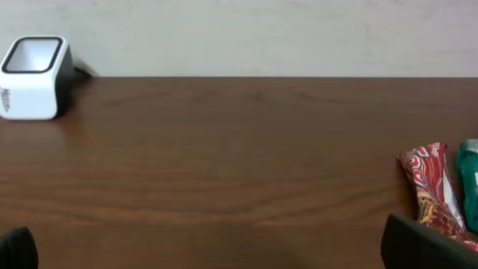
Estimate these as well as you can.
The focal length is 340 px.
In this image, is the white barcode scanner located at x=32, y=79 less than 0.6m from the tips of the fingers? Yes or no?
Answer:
yes
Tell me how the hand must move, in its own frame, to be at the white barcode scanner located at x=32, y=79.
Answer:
0.227m to the left, 0.062m down and 0.368m forward
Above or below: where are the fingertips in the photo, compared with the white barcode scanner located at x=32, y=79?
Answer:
below
